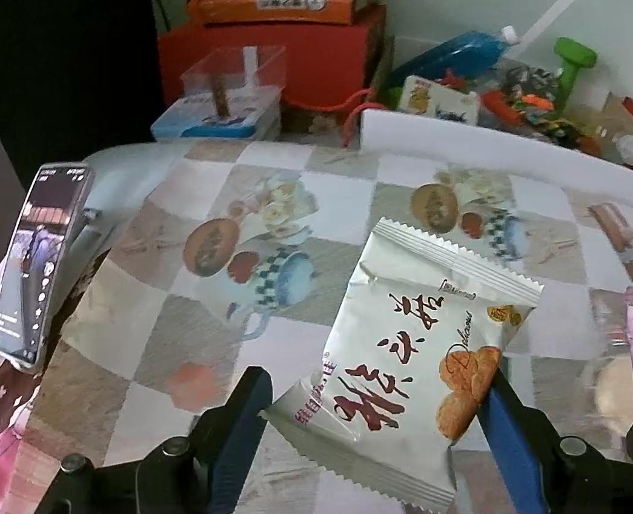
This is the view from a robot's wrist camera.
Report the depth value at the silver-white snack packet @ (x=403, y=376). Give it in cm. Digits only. 10.2
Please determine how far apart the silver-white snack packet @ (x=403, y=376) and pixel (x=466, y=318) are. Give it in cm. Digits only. 2.8
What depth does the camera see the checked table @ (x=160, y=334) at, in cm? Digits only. 22.3
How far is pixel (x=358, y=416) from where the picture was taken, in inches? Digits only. 3.9
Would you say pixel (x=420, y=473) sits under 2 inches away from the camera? No
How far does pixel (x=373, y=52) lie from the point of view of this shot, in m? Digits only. 0.450
